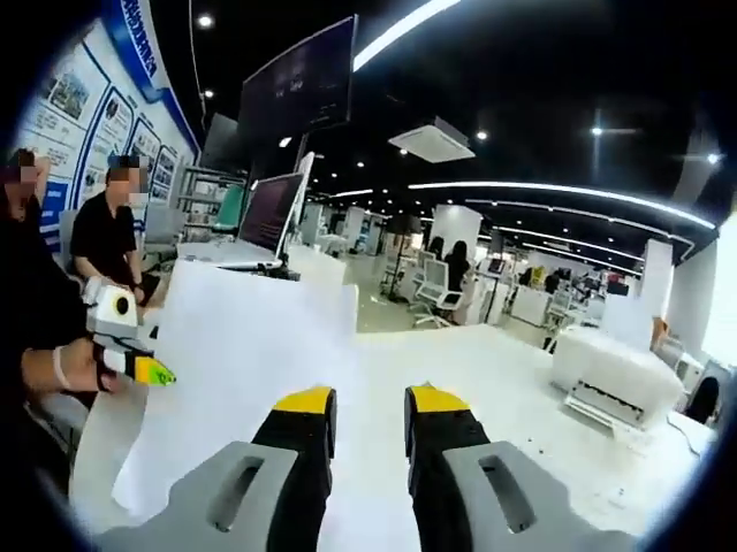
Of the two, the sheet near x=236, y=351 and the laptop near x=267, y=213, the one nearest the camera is the sheet.
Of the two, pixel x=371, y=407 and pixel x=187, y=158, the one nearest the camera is pixel x=371, y=407.
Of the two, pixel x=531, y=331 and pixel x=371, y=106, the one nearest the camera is pixel x=371, y=106.
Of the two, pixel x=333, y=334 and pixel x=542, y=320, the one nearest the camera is pixel x=333, y=334.
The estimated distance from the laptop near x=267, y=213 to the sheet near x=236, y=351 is 0.57 m.
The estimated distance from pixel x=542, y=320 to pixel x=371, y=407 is 5.47 m.
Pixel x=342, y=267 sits 2.07 m from the camera.
